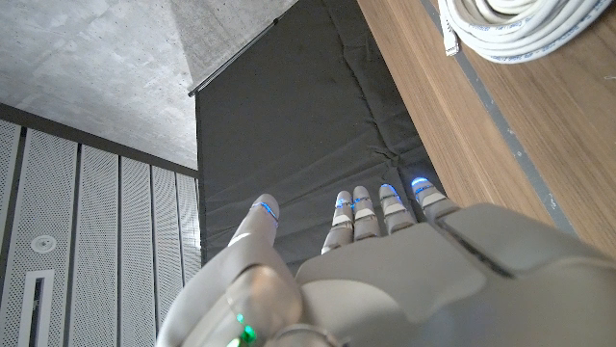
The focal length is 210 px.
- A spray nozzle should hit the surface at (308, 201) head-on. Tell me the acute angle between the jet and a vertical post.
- Approx. 83 degrees
